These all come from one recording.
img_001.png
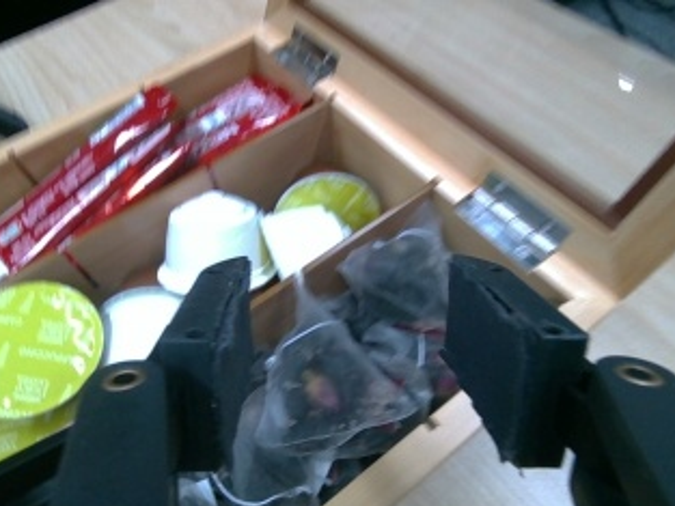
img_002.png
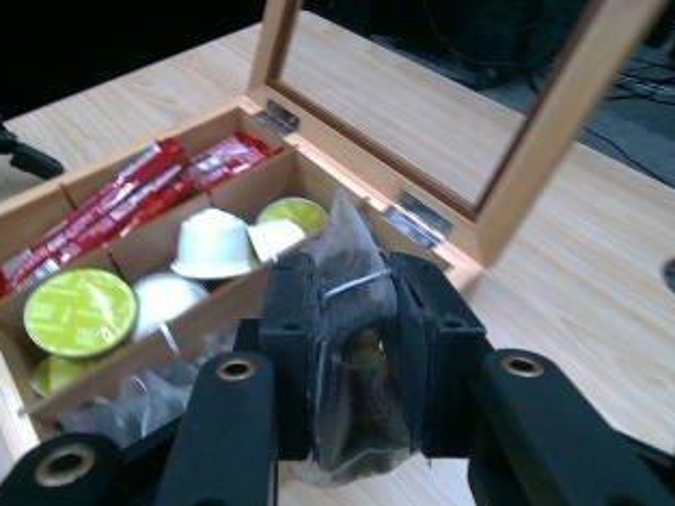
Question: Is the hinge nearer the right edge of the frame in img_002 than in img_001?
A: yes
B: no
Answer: B: no

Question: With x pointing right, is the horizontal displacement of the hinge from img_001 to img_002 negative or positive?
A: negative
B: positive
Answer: A: negative

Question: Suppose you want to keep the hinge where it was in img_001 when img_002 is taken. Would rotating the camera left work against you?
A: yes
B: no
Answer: B: no

